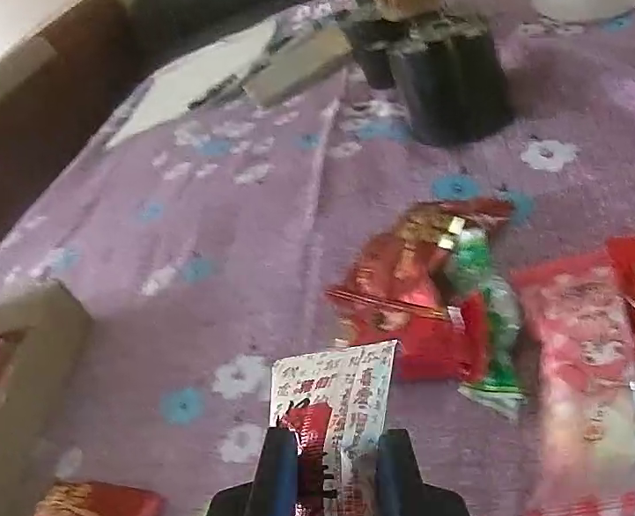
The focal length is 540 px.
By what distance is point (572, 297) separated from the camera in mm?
165

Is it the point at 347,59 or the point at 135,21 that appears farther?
the point at 135,21

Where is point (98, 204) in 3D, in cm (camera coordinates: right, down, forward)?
(-19.7, -5.0, 45.9)

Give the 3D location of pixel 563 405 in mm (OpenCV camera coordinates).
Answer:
(70, 41, 138)

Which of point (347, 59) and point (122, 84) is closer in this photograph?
point (347, 59)

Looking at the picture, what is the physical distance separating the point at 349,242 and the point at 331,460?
0.153m

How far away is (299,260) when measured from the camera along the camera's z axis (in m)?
0.266

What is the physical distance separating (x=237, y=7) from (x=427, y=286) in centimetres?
150.1

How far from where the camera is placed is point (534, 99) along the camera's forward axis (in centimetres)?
26.9

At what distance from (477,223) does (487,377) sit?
2.71 inches

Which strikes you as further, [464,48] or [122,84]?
[122,84]

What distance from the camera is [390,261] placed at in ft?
0.698

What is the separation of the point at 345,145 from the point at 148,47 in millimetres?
1531

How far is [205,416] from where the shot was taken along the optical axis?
0.220 meters

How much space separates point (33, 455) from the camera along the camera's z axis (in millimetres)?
250

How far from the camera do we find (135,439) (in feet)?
0.747

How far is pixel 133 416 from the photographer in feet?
0.788

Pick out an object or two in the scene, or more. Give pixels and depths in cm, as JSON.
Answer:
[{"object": "red label", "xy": [335, 473], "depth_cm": 11.1}, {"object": "long pink packet", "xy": [587, 392], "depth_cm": 13.7}]
